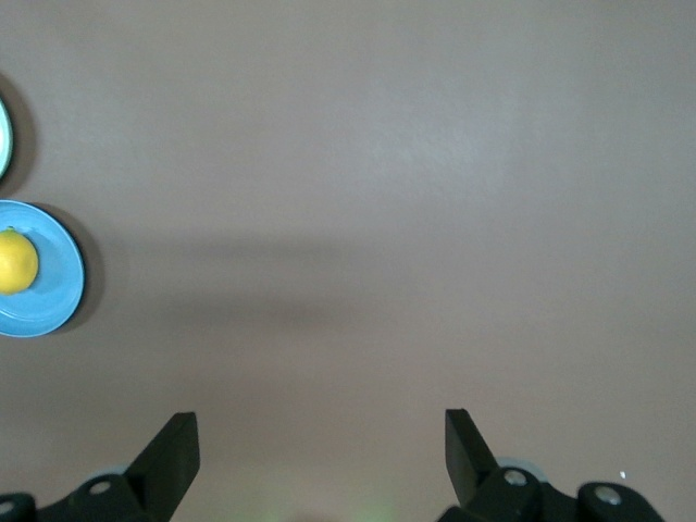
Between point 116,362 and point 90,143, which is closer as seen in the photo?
point 90,143

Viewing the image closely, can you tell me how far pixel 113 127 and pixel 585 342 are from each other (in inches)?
28.72

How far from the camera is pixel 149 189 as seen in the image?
0.587m

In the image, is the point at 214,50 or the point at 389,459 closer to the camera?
the point at 214,50

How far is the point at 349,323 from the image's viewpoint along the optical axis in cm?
61.0

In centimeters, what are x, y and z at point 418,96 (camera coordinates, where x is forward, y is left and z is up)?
(55.1, -8.9, 21.9)

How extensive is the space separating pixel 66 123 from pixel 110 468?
530 mm

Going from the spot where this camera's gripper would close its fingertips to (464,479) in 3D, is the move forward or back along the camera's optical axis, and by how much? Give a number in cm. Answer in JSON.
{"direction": "back", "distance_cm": 4.0}

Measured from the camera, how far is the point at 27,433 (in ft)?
2.175

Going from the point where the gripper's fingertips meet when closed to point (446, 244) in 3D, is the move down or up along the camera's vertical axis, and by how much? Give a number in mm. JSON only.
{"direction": "up", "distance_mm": 86}

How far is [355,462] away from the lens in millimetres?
650

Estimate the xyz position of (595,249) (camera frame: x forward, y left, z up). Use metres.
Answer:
(0.578, -0.338, 0.018)

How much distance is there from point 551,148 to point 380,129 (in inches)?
9.05

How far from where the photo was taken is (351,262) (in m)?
0.594

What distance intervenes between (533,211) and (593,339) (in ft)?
0.684

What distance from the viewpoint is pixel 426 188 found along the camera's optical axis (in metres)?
0.572

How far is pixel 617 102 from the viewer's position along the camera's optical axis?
54.3cm

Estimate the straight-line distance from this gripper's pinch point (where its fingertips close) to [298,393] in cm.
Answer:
49.3

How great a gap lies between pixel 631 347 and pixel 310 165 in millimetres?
525

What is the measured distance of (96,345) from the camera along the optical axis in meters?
0.632

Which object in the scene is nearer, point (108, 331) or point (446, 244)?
point (446, 244)

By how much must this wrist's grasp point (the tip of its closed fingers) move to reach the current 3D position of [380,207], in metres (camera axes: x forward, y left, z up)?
(0.415, -0.051, 0.136)

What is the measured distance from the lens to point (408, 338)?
0.611 metres

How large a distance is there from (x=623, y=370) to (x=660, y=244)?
0.188m

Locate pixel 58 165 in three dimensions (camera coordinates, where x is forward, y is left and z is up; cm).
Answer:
(58.6, 41.1, 13.6)
